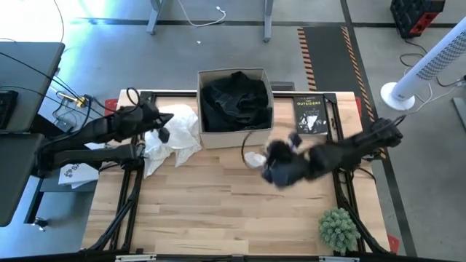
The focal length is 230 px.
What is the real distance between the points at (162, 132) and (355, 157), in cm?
70.1
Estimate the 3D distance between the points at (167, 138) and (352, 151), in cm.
57.6
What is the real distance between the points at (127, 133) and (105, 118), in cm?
8.0
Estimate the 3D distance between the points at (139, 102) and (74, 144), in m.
0.235
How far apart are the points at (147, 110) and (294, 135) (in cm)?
48.7
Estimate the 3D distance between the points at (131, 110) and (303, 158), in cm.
52.2
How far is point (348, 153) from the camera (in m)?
0.596
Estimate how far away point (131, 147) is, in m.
0.938
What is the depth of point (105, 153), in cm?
88.3
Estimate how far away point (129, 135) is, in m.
0.763
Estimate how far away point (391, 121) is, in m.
0.683
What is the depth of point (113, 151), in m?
0.901
